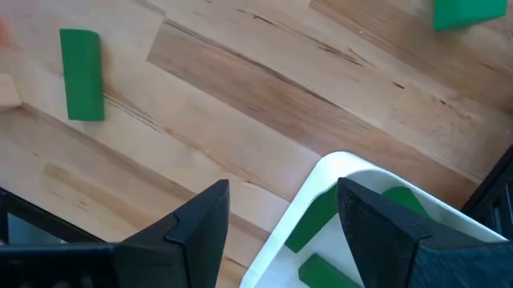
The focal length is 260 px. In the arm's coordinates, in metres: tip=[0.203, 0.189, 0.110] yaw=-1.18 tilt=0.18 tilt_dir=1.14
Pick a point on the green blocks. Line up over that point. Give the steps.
Green blocks: at (320, 218)
Going straight down, the gripper lands at: (290, 134)
Gap right in the picture ≈ 0.028 m
Gap up in the picture ≈ -0.066 m
Picture right, in the arm's axes = (cos(yaw), sin(yaw)) = (cos(-1.18), sin(-1.18)) = (0.381, -0.925)
Picture up, in the arm's axes = (-sin(yaw), cos(yaw)) = (0.925, 0.381)
Move = gap right × picture right + gap up × picture up = 0.028 × (0.381, -0.925) + (-0.066) × (0.925, 0.381) = (-0.050, -0.051) m
Goal = tip + move = (0.203, 0.189) + (-0.050, -0.051) = (0.153, 0.138) m
Distance to move = √((-0.050)² + (-0.051)²) = 0.071 m
Lined up before the move (within 0.02 m)? 0.071 ≥ 0.02, so no
